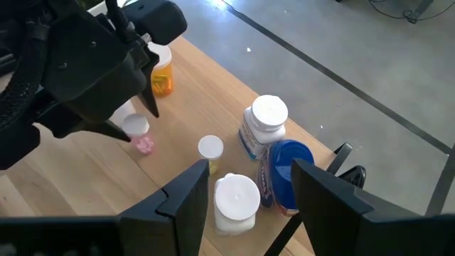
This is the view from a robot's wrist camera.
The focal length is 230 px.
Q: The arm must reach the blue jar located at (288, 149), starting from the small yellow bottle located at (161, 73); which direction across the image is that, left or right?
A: right
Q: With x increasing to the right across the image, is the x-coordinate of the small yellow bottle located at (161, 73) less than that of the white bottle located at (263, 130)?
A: yes
